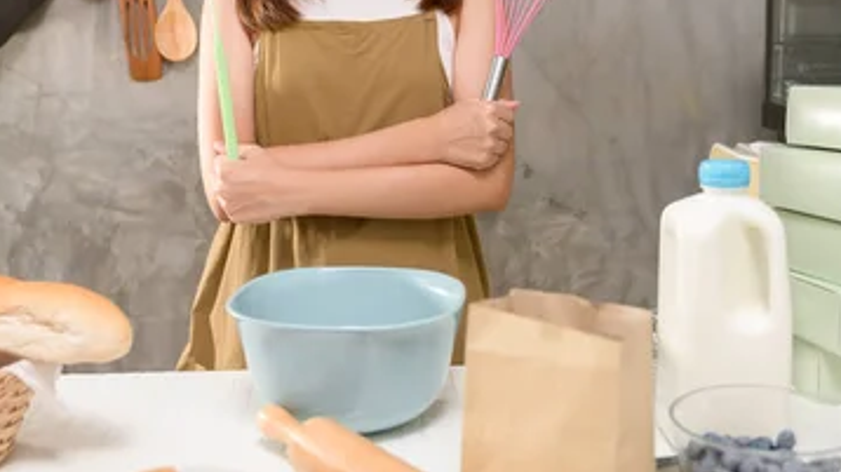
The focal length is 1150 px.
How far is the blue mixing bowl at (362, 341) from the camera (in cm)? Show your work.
Opposite edges: (228, 302), (466, 302)
Physical span ≈ 20.5 cm
Span in pixels = 466 - 228 = 238 px
Depth = focal length × physical span / span in pixels = 1150 × 20.5 / 238 = 99.1 cm
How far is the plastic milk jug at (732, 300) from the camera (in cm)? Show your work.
Opposite edges: (725, 159), (725, 384)
Physical span ≈ 19.2 cm
Span in pixels = 384 - 159 = 225 px
Depth = focal length × physical span / span in pixels = 1150 × 19.2 / 225 = 98.1 cm
